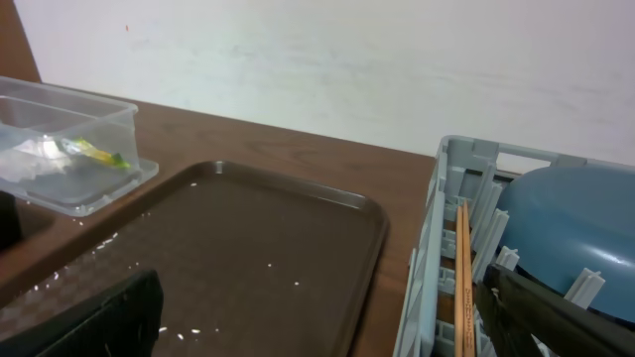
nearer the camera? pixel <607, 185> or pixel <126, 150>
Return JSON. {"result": "pixel <607, 185>"}
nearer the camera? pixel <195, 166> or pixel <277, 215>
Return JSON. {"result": "pixel <277, 215>"}
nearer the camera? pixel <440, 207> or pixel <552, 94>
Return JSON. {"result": "pixel <440, 207>"}
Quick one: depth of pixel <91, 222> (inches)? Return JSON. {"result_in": 14.9}
